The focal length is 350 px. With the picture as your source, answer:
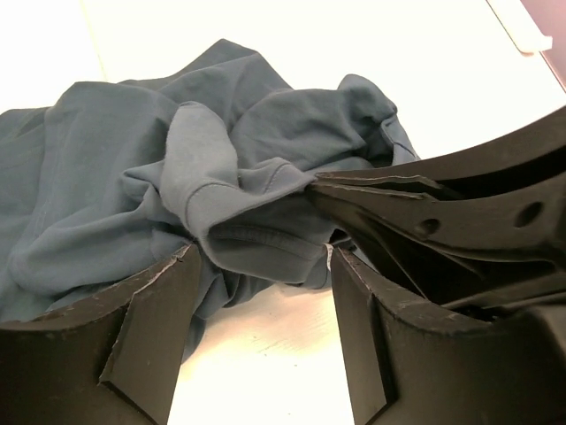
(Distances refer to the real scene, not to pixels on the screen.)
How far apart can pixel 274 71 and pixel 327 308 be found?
10.11 inches

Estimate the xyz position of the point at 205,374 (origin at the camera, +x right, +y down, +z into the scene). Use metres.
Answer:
(-0.058, 0.131, 0.284)

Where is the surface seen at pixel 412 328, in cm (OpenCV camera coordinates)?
(2.5, 2.0, 6.2)

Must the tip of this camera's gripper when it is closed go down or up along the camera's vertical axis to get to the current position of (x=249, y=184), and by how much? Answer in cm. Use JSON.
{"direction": "up", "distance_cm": 3.3}

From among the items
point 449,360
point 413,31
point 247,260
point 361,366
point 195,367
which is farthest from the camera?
point 413,31

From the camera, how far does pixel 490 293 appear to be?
93 mm

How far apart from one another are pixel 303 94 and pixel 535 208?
25.2 cm

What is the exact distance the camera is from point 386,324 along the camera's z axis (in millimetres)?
73

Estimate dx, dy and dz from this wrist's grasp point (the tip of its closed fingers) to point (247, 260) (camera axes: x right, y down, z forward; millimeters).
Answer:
(-10, 7, 34)

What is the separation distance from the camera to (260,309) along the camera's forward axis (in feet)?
1.024

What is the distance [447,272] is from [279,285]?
0.726ft

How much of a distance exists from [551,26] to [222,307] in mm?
693

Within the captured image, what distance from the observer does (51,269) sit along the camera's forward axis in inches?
10.12

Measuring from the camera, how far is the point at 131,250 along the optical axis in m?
0.268

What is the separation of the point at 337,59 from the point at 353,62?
0.022m

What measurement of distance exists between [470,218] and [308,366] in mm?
250

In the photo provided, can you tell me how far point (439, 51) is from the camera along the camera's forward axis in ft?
1.580

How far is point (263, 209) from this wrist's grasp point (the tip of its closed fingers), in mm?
31

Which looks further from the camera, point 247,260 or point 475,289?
point 247,260

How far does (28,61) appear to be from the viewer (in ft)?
1.084

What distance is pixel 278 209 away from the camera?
17.6cm

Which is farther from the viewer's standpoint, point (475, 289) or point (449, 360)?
point (475, 289)

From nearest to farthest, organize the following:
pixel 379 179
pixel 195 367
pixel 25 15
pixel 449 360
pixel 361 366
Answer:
pixel 449 360 < pixel 361 366 < pixel 379 179 < pixel 195 367 < pixel 25 15

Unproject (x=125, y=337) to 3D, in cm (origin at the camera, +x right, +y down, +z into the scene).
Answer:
(-3.5, 2.8, 7.9)

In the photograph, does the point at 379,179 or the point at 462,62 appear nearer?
the point at 379,179

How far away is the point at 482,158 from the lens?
0.114 meters

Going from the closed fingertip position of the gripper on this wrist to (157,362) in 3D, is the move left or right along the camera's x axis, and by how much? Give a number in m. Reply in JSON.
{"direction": "left", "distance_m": 0.029}
